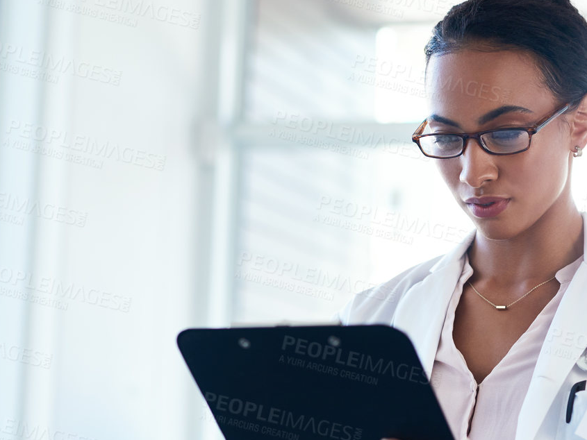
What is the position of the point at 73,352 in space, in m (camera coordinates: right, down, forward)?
(-0.71, 0.43, 3.14)

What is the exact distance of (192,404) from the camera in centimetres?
393

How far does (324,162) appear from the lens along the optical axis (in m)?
4.07

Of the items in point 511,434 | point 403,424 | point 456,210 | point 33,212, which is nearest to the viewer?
point 403,424

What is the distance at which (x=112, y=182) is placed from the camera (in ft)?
11.1

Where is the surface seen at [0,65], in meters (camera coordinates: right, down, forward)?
(-0.94, -0.49, 3.20)

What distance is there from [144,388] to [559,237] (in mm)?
2280

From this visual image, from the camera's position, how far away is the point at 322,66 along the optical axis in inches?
163

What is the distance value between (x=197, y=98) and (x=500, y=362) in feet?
9.24

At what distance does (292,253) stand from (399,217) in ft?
1.56

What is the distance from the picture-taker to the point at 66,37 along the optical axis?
3.21 m

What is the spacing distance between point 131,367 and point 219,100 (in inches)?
49.7

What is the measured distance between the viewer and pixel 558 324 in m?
1.45

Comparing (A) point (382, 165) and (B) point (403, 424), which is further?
(A) point (382, 165)

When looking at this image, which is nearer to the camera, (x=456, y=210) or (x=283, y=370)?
(x=283, y=370)

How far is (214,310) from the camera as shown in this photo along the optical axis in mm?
4067

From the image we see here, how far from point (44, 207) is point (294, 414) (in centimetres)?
215

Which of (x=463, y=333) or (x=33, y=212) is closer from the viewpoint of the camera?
(x=463, y=333)

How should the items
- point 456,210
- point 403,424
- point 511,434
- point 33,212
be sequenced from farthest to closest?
point 456,210 > point 33,212 > point 511,434 > point 403,424

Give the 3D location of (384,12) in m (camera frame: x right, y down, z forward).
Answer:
(0.38, -0.86, 4.12)

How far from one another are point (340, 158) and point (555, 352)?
268 centimetres

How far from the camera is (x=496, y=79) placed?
58.6 inches

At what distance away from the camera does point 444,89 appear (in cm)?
151
